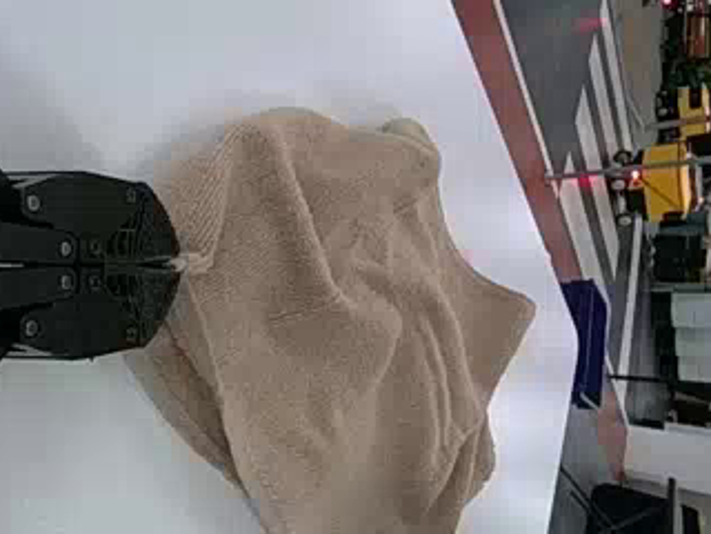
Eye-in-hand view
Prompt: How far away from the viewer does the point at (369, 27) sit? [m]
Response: 0.364

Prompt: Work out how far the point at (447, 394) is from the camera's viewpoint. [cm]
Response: 36.3

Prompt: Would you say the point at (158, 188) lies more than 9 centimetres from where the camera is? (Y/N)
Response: Y

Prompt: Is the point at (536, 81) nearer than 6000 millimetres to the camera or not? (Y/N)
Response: Y

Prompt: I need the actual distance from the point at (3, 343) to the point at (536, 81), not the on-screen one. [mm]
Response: 3745

